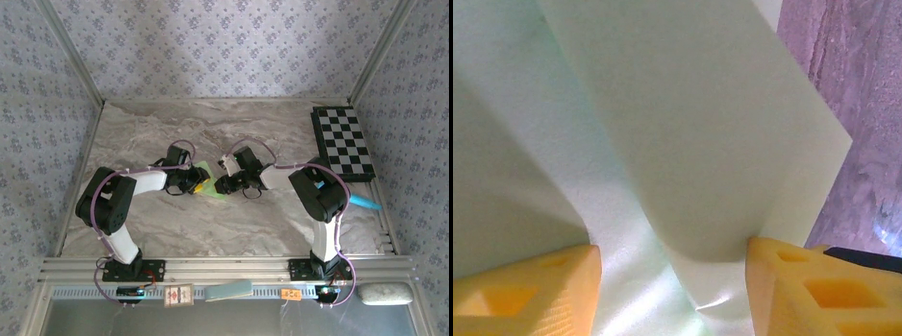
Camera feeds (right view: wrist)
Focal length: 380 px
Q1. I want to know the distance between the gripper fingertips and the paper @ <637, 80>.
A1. 46 mm

